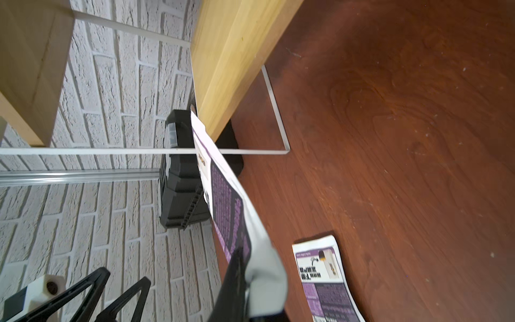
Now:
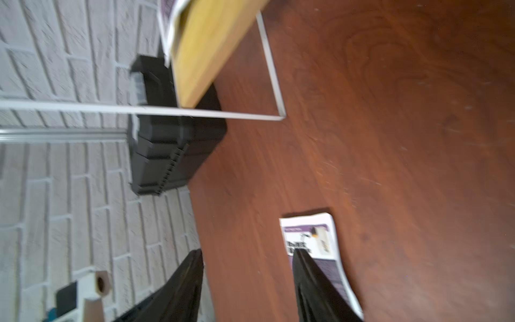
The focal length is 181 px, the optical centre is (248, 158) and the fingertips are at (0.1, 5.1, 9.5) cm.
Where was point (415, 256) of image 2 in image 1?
[413, 273]
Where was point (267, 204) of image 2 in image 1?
[280, 232]
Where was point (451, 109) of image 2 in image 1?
[415, 137]
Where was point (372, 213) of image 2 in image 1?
[370, 233]
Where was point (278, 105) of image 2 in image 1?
[284, 141]
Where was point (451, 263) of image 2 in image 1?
[445, 278]
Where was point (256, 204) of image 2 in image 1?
[270, 232]
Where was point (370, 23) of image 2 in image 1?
[345, 76]
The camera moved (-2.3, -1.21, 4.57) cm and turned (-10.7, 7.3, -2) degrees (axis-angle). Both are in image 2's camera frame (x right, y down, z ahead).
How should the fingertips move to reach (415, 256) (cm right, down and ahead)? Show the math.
Same point in image 1: (413, 273)
Lens distortion: small
Corrected for the turn = (413, 273) rotated by (10.7, -7.3, 2) degrees = (360, 226)
Shift in x = 360 - 415 = -55 px
Pixels from centre = 360 - 248 = 112 px
Depth = (focal length * move right - pixels from centre * move ahead) / shift = (181 * (-2.3) - 112 * 4.57) / (-55) = (-416.3 - 511.84) / (-55) = -928.14 / (-55) = 16.9 cm
Right of the camera: about 15.6 cm
Down from the camera: about 8.6 cm
From the fingertips = (right, down, depth) - fingertips = (15.6, 8.6, 16.9) - (0.1, 5.1, 9.5) = (15.5, 3.5, 7.4) cm
Would the fingertips close on that exact spot? no
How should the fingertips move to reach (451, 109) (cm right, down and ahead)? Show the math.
Same point in image 1: (415, 137)
Lens distortion: small
Corrected for the turn = (415, 137) rotated by (10.7, -7.3, 2) degrees = (382, 111)
Shift in x = 382 - 451 = -69 px
Pixels from centre = 382 - 248 = 134 px
Depth = (focal length * move right - pixels from centre * move ahead) / shift = (181 * (-2.3) - 134 * 4.57) / (-69) = (-416.3 - 612.38) / (-69) = -1028.68 / (-69) = 14.9 cm
Right of the camera: about 16.8 cm
Down from the camera: about -3.7 cm
From the fingertips = (right, down, depth) - fingertips = (16.8, -3.7, 14.9) - (0.1, 5.1, 9.5) = (16.7, -8.8, 5.4) cm
Would the fingertips close on that exact spot? no
